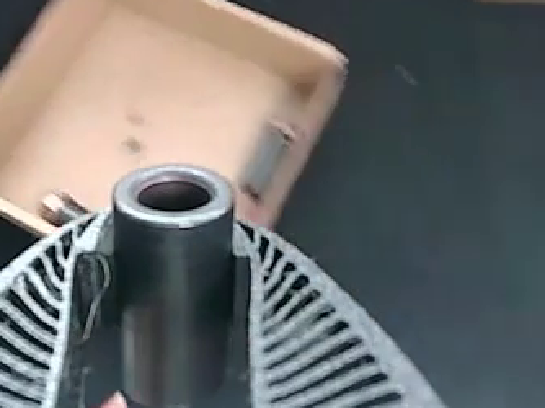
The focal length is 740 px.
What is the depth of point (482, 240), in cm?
38.0
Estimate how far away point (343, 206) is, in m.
0.397
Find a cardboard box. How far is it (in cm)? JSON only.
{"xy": [139, 70], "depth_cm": 45.1}
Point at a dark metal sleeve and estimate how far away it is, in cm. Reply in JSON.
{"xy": [162, 364], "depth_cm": 12.4}
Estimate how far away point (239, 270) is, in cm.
12.2
